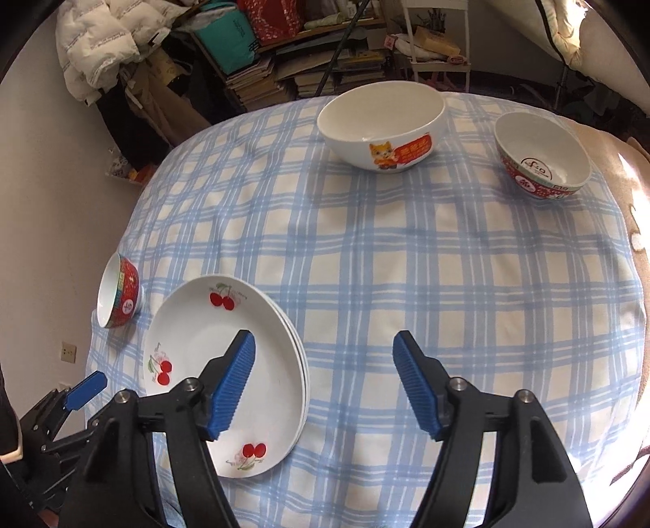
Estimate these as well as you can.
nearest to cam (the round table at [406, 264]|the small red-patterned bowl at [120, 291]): The round table.
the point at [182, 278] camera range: 27.8 centimetres.
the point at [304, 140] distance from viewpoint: 29.6 centimetres.
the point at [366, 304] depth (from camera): 20.3 centimetres.
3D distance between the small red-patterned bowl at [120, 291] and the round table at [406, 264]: 33.5 centimetres.
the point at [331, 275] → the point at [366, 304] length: 4.2 centimetres.
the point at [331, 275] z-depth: 22.1 centimetres.
